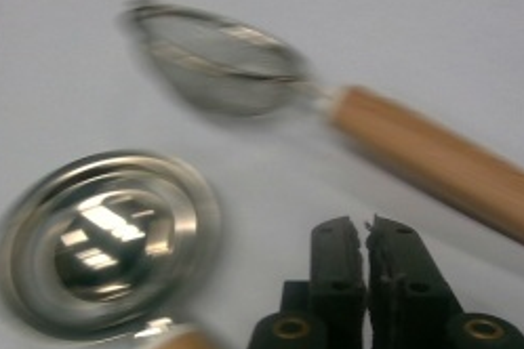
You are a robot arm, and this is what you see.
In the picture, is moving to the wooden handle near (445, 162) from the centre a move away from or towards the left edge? Away from
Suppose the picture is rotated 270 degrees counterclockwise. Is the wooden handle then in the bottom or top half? Bottom
